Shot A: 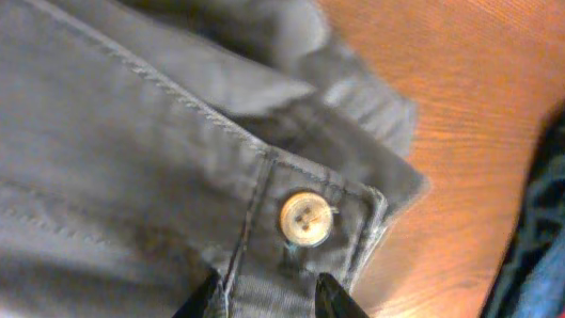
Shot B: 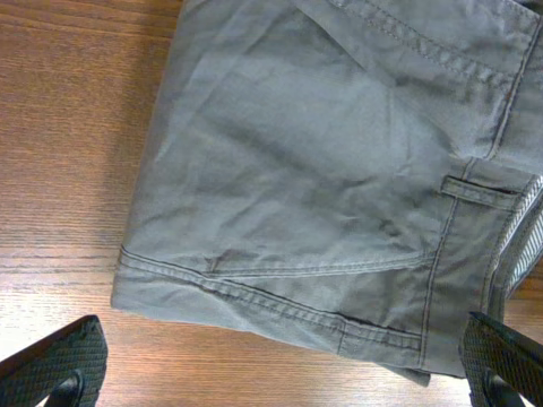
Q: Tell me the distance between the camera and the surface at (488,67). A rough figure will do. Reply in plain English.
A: About 17 cm.
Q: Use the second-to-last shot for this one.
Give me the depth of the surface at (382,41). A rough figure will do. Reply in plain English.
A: Somewhere near 21 cm.
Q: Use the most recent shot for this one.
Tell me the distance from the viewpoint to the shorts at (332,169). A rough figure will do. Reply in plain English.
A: It's 22 cm away.
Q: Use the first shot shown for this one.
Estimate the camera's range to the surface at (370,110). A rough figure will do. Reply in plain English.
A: That's 16 cm.
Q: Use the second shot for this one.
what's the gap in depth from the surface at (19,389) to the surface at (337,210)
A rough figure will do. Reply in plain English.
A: Roughly 16 cm.
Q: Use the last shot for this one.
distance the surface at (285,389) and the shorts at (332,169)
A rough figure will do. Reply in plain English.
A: approx 19 cm
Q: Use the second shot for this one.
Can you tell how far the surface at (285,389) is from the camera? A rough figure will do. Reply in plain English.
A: About 30 cm.
